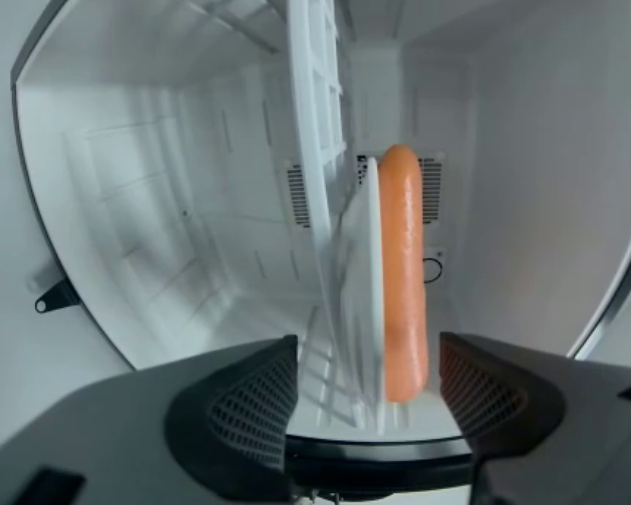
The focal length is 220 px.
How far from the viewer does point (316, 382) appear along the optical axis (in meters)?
0.26

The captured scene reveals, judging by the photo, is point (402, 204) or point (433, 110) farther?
point (433, 110)

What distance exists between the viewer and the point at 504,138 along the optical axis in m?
0.14

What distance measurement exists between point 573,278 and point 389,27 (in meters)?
0.26

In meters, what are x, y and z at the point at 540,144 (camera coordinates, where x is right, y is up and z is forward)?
(0.157, 0.075, 0.093)

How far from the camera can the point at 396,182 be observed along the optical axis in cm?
10.1

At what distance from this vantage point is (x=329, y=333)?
1.011 ft

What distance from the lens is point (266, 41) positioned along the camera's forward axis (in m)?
0.16

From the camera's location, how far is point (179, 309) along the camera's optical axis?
0.30 meters

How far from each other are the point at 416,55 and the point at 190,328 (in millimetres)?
464

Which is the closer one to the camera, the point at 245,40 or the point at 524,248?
the point at 524,248

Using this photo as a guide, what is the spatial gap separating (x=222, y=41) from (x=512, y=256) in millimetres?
334

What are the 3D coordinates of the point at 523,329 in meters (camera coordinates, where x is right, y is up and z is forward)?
(0.176, -0.076, 0.137)

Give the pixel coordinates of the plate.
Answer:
(358,289)

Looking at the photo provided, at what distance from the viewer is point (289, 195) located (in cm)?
30.3

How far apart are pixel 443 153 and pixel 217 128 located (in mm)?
306

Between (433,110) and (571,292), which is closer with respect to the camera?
(571,292)

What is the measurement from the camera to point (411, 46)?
17.2 cm
